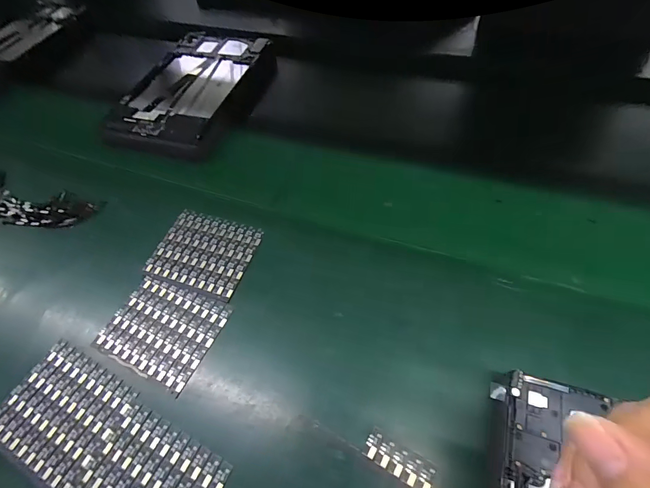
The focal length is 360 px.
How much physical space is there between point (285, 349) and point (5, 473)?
0.23 meters

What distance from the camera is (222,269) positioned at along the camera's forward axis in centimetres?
35.0

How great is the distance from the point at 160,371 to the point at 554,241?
391mm

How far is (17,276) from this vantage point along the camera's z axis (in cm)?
40.6

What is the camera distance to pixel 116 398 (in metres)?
0.29

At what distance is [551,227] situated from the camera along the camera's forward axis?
0.36 meters

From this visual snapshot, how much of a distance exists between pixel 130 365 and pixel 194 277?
9.2 centimetres

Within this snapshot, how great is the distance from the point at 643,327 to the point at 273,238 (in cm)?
32.0

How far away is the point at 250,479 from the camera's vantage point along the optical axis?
255mm

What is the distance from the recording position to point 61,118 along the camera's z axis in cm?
50.4

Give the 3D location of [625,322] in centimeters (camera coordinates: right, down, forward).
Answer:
(23.9, 6.2, 28.3)

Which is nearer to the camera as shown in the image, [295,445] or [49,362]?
[295,445]

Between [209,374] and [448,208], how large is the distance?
27.4 centimetres

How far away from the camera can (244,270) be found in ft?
1.14

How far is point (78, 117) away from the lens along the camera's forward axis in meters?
0.52

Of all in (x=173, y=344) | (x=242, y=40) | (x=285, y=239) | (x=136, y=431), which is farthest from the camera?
(x=242, y=40)

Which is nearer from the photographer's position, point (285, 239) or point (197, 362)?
point (197, 362)

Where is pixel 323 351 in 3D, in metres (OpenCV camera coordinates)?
(-0.001, 0.090, 0.301)

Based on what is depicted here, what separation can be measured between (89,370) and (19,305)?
190mm

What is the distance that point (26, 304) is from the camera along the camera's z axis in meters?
0.42

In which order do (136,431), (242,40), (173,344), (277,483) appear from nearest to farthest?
(277,483), (136,431), (173,344), (242,40)

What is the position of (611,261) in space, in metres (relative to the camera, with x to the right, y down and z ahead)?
(0.277, 0.017, 0.345)
